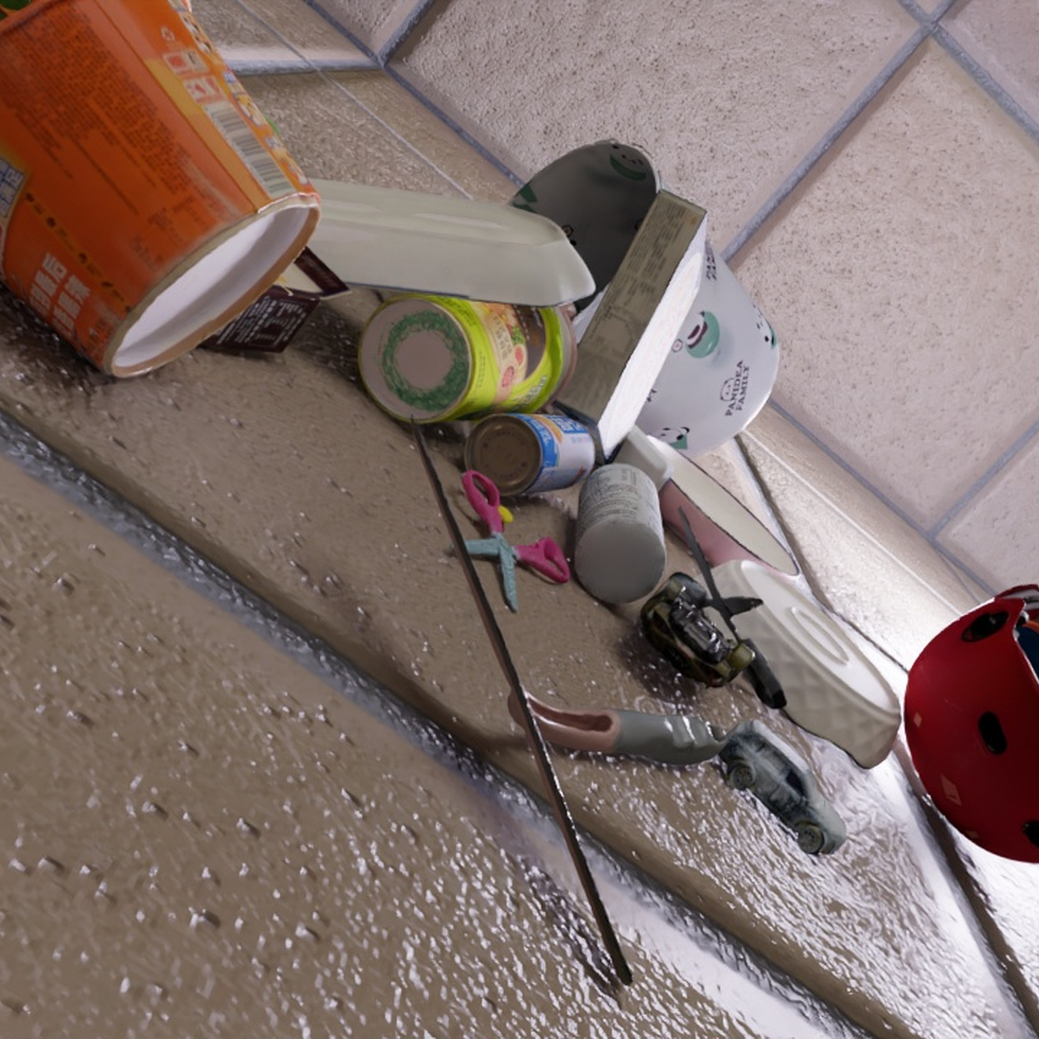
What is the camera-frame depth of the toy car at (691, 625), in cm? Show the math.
Opposite edges: (654, 592), (738, 675)
True span parallel to the image plane ≈ 7.4 cm
Span in pixels = √((738 - 654)² + (675 - 592)²) = 118 px
Focal length ≈ 1320 px
Depth = focal length × true span / span in pixels = 1320 × 7.4 / 118 = 82.8 cm
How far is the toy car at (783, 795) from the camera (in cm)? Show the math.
Opposite edges: (725, 734), (844, 842)
True span parallel to the image plane ≈ 9.1 cm
Span in pixels = √((844 - 725)² + (842 - 734)²) = 161 px
Depth = focal length × true span / span in pixels = 1320 × 9.1 / 161 = 74.6 cm
